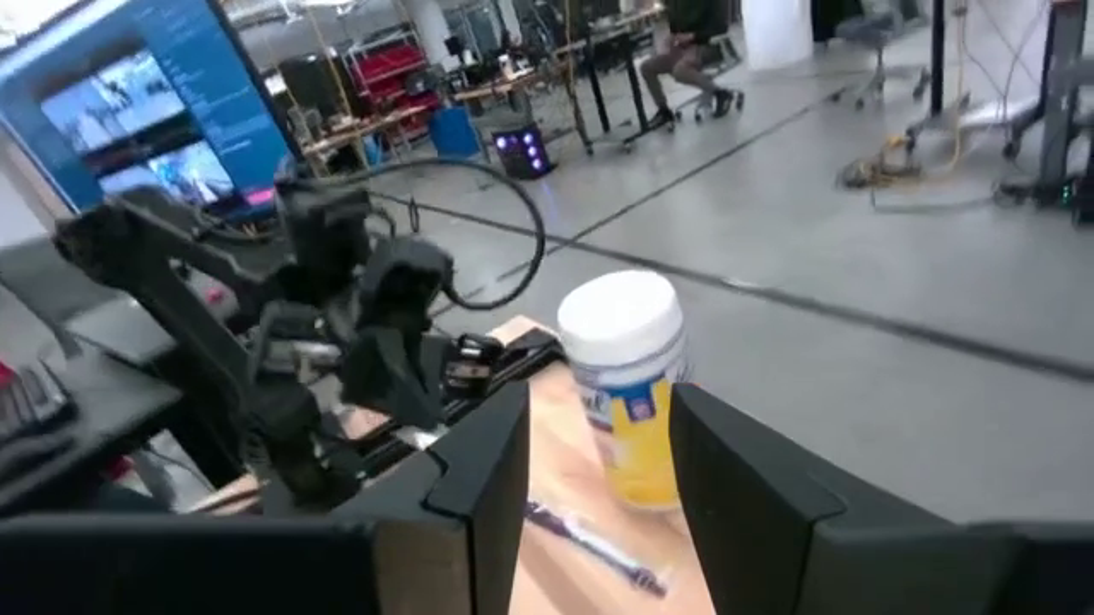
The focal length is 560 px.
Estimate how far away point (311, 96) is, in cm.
549.3
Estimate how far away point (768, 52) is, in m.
5.717
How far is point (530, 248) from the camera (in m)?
3.739
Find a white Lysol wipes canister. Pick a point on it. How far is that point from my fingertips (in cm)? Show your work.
Where the fingertips would meet: at (602, 405), depth ≈ 10.9 cm
White Lysol wipes canister: at (621, 316), depth ≈ 45.5 cm
Ahead = object depth − fingertip depth = 45.5 − 10.9 = 34.6 cm
Right of the fingertips ≈ 4.9 cm
Down from the fingertips ≈ -1.4 cm
Distance = √(ahead² + right² + down²) = √(34.6² + 4.9² + (-1.4)²) = 35.0 cm
